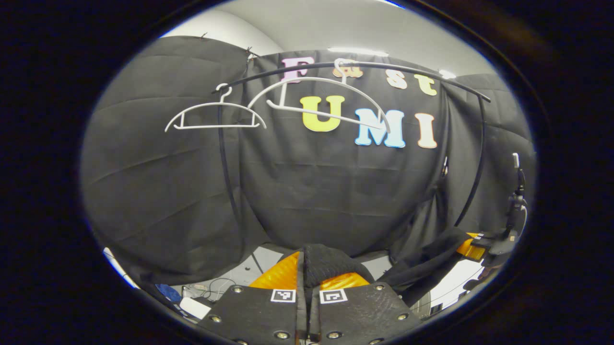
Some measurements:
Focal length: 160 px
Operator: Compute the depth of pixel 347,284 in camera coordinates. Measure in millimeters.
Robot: The camera is 78 millimeters from pixel 347,284.
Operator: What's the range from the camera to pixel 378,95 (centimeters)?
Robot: Pixel 378,95 sits about 89.6 centimeters away.
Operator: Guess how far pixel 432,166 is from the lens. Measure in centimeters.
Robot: I'd estimate 86.9 centimeters.
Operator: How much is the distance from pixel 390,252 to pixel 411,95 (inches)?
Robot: Just about 61.2 inches.
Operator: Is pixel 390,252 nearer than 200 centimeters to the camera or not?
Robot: Yes
